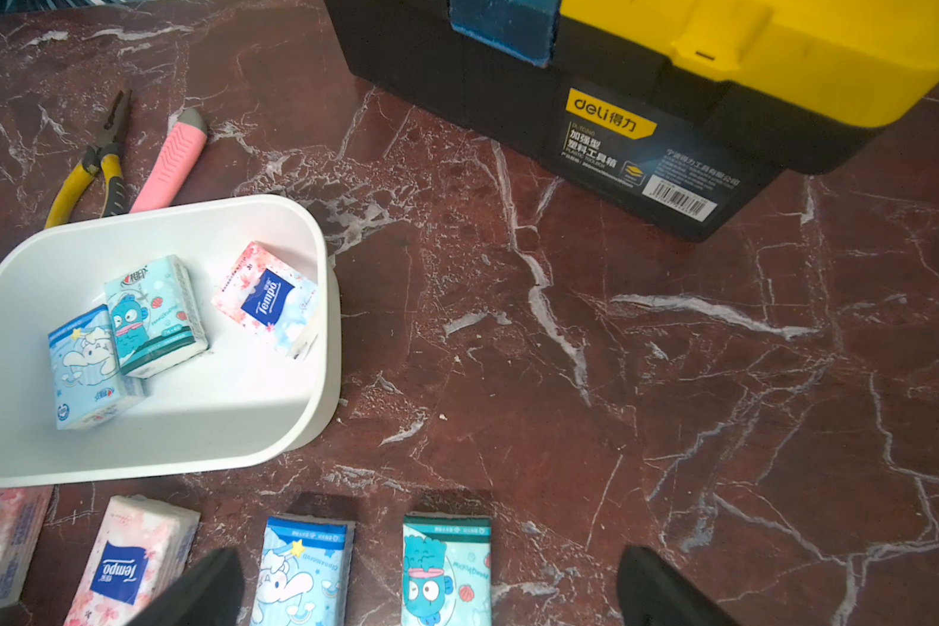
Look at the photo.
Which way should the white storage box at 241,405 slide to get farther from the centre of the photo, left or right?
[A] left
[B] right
A

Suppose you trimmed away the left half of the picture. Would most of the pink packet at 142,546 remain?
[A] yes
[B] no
B

